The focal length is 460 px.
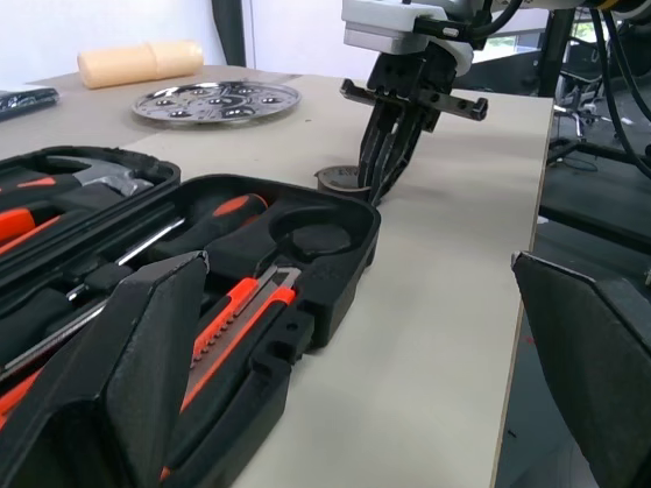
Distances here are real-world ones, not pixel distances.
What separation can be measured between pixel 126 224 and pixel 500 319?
207mm

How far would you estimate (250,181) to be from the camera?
1.005ft

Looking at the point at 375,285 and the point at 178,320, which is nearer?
the point at 178,320

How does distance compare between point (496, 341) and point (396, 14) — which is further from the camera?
point (396, 14)

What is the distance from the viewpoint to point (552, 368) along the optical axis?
8.8cm

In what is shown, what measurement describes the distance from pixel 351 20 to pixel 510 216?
166 mm

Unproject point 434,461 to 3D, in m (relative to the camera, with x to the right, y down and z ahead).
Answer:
(0.038, 0.076, 0.159)

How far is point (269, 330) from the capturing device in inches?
7.23

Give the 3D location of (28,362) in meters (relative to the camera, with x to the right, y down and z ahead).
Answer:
(-0.115, 0.046, 0.176)

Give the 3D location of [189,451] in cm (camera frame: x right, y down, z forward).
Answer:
(-4.2, 6.4, 14.0)

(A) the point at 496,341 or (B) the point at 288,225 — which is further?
(B) the point at 288,225

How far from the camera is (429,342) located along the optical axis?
0.688ft

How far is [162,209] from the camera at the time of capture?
0.284 metres

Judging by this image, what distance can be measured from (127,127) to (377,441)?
1.518 feet

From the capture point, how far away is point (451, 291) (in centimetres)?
24.3

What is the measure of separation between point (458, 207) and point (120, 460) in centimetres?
29.7

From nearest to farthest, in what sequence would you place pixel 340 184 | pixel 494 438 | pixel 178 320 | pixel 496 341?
pixel 178 320 → pixel 494 438 → pixel 496 341 → pixel 340 184

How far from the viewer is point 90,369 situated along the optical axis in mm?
60

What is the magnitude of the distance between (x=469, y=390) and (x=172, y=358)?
0.140 meters

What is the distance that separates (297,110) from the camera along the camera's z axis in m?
0.563

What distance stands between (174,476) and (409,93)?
0.815ft

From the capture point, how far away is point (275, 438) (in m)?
0.166

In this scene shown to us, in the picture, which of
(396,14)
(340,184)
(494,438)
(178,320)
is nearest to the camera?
(178,320)
